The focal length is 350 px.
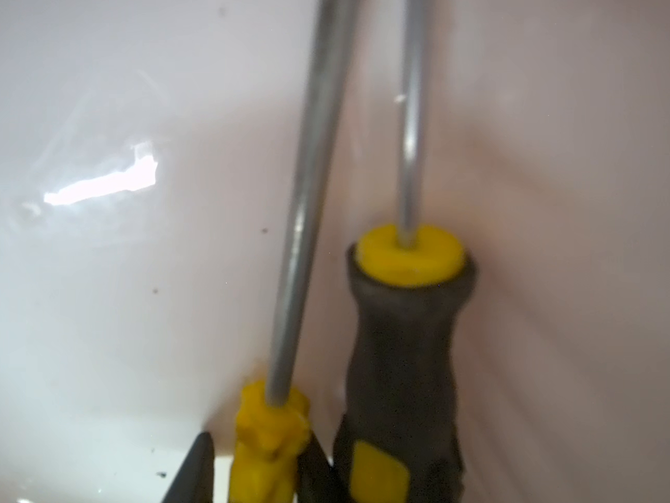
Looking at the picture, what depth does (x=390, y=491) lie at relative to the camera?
2.89 inches

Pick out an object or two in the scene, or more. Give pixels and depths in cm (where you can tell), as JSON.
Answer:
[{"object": "yellow handle", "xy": [265, 457], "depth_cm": 7.8}, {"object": "black handle", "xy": [404, 371]}]

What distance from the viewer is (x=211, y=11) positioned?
0.161 ft

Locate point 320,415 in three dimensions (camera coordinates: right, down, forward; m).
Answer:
(-0.005, 0.039, 0.091)

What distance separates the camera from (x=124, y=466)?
9.2cm

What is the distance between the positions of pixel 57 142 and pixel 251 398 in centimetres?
6.5

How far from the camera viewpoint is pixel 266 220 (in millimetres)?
65

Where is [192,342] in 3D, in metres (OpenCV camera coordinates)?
(-0.034, 0.020, 0.077)

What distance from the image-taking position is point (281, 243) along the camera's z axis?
69 millimetres

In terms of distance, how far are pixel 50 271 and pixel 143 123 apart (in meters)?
0.038

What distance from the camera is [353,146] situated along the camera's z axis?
6.1cm

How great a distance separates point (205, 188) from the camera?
2.36 inches

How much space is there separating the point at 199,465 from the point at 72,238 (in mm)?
55

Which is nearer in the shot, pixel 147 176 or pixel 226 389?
pixel 147 176

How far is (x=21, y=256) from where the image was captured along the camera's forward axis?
6.0 cm

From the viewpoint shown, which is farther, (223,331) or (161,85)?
(223,331)

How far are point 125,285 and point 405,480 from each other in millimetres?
68
